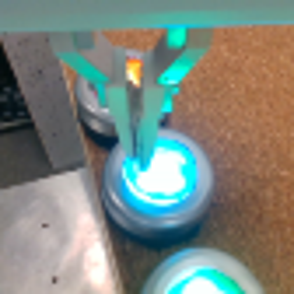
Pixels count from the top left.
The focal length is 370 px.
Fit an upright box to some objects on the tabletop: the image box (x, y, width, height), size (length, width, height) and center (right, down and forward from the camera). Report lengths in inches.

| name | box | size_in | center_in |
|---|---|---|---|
| round silver push light | [102, 130, 112, 112] | [2.6, 2.3, 1.7] | [0.3, 1.1, 9.1] |

